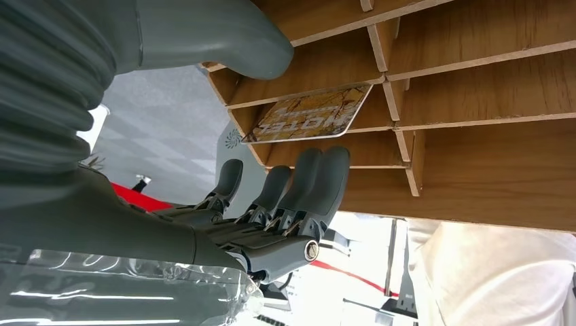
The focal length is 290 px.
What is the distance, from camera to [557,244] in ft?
0.960

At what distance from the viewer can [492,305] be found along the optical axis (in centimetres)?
30.5

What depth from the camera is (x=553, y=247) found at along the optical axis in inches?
11.52

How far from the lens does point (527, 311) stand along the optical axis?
292 mm

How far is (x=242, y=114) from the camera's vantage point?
16.9 cm

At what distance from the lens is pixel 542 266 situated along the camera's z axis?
0.292 meters

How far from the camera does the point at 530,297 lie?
29.3 centimetres
